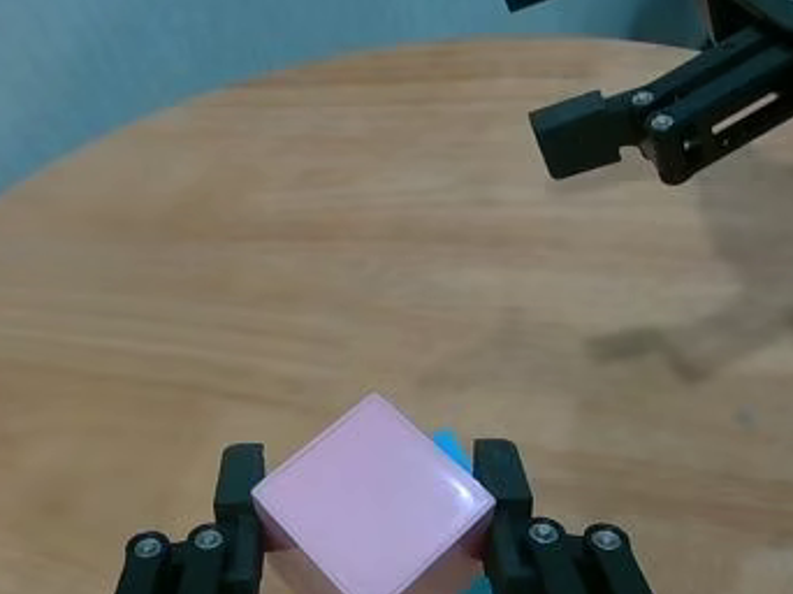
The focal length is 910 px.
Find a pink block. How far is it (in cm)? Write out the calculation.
Pixel: (376, 520)
Opposite edges: (299, 593), (448, 458)
Size in pixels = sqrt((448 - 299)^2 + (593 - 458)^2) = 201 px
Real size: about 3.5 cm
Depth = focal length * real size / size in pixels = 910 * 3.5 / 201 = 15.8 cm
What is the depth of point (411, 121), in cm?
44.1
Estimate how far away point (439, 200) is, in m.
0.396
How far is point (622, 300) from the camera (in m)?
0.332
